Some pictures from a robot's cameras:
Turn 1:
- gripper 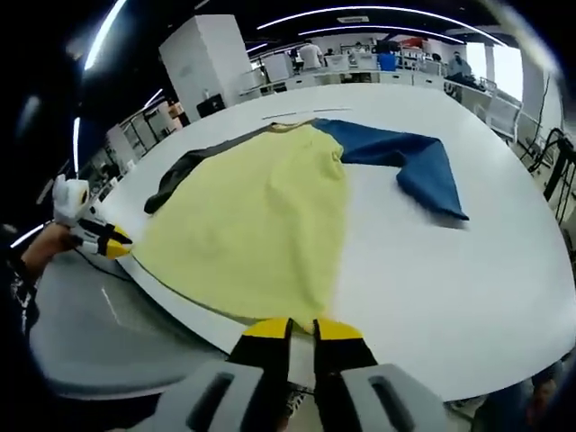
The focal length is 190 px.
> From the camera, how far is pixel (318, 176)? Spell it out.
twenty-four centimetres
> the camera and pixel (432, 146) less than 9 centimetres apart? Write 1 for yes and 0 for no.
0
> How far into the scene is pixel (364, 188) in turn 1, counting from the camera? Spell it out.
twenty-one centimetres
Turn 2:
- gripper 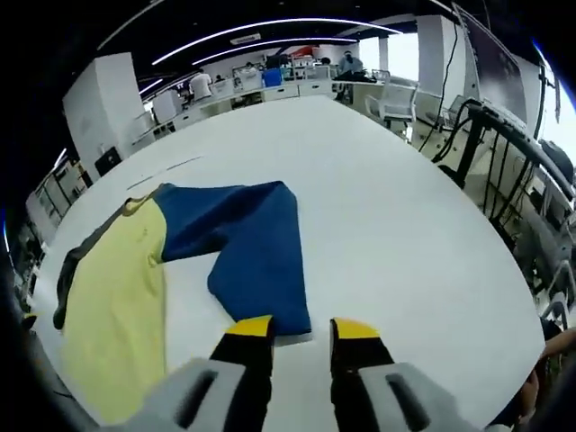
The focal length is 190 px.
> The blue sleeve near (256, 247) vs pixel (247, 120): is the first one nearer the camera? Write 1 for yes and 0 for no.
1
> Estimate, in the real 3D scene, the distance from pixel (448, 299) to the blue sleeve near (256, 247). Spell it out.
nineteen centimetres
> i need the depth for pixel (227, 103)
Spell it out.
three hundred thirty-three centimetres
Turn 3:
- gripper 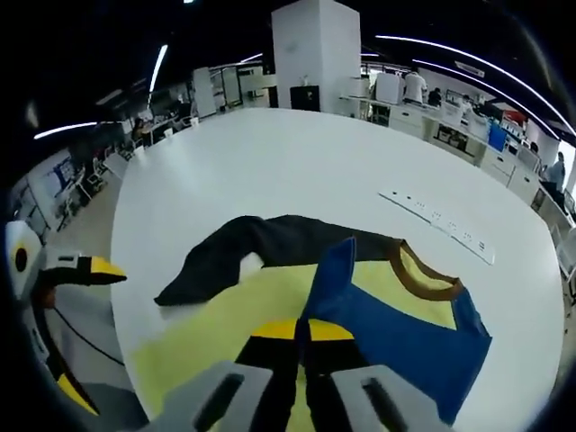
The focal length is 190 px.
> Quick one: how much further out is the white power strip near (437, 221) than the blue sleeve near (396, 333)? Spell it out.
fourteen centimetres
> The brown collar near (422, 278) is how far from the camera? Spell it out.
twenty-two centimetres
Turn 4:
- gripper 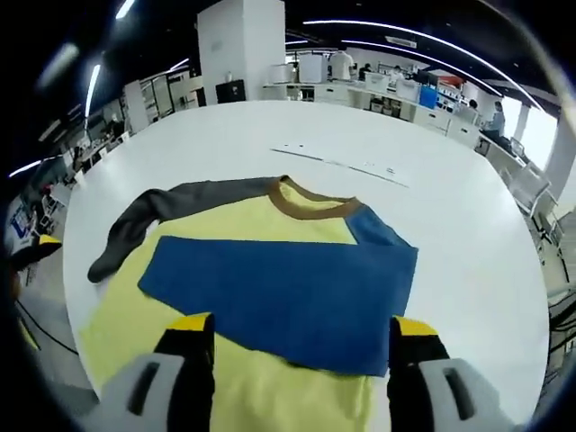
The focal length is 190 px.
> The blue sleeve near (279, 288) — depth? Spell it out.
seventeen centimetres
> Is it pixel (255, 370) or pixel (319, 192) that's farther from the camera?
pixel (319, 192)
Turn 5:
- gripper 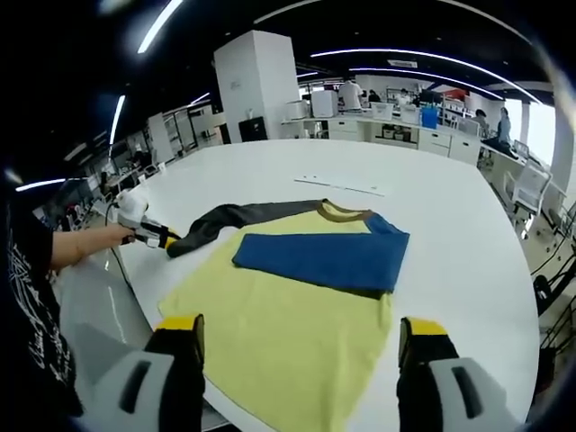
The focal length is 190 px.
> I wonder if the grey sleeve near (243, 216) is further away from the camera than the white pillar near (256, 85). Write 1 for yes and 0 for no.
0
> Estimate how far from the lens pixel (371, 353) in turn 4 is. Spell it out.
thirteen centimetres
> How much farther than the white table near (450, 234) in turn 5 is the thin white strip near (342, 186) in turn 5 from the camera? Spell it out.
twenty-two centimetres
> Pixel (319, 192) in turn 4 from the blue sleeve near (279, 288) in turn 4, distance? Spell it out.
seventeen centimetres
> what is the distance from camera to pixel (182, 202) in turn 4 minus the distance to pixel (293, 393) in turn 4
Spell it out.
fifteen centimetres
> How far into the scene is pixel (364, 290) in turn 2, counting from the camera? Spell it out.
fifteen centimetres
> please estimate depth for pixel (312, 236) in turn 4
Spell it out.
twenty-two centimetres
